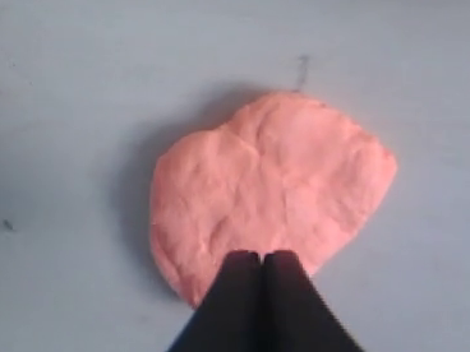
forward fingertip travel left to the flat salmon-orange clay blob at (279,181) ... 3.4 cm.
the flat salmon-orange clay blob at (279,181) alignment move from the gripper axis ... 0.4 cm to the right, then 0.8 cm up.
